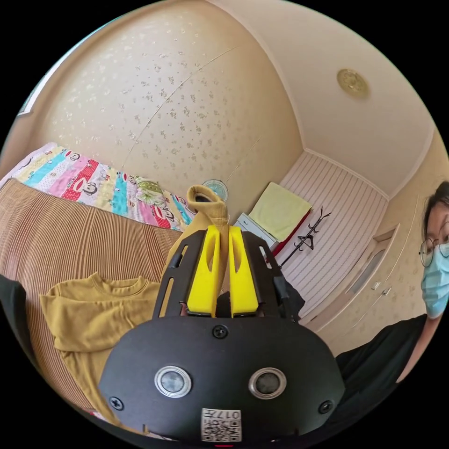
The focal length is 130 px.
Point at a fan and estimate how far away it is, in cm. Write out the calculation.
Pixel: (219, 187)
Endpoints: (208, 180), (228, 195)
Apparent span = sqrt((228 - 208)**2 + (195 - 180)**2) = 25 px
Actual span ~ 45.5 cm
Distance from the camera = focal length * actual span / apparent span = 130 * 45.5 / 25 = 236.6 cm
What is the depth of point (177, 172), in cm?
209.8
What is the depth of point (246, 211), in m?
3.81
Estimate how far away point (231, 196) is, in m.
3.11
